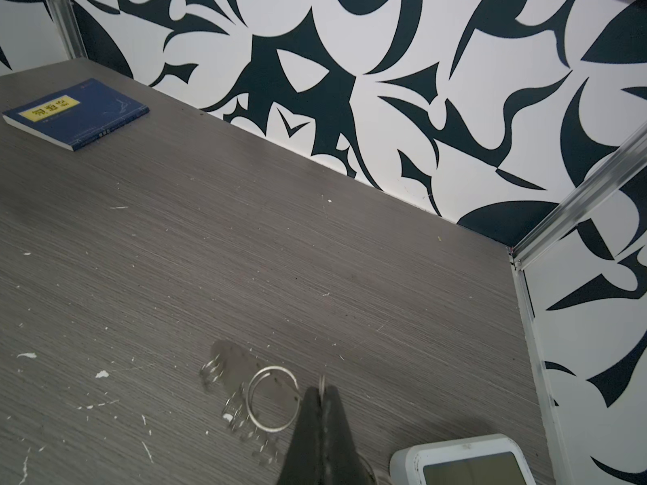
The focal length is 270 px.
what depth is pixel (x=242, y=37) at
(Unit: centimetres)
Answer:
Looks like 56.8 centimetres.
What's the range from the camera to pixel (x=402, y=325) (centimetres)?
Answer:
Looks like 40.6 centimetres.
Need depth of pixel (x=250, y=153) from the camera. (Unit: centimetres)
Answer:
Depth: 59.5 centimetres.
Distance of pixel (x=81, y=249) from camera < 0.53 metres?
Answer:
Yes.
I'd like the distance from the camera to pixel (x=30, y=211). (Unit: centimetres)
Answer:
Roughly 37.9 centimetres from the viewpoint.
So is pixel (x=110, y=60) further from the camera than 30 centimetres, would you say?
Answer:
Yes.
